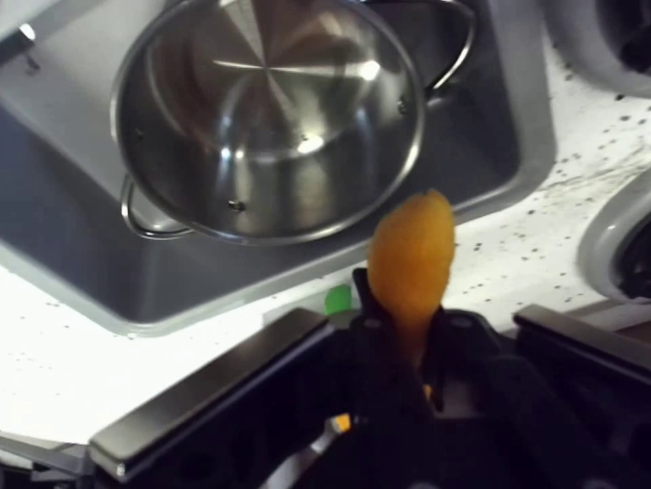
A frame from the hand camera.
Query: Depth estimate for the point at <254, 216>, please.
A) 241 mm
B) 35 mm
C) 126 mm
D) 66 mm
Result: A) 241 mm
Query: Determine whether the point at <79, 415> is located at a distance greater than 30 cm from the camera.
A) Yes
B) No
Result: A) Yes
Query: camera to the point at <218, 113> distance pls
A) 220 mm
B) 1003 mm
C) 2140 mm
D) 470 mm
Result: A) 220 mm
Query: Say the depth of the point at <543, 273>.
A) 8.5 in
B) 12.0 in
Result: B) 12.0 in
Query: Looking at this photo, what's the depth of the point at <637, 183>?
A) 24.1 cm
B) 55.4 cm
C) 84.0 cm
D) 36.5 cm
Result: A) 24.1 cm
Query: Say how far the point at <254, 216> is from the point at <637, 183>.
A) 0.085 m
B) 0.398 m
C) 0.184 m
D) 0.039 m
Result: C) 0.184 m
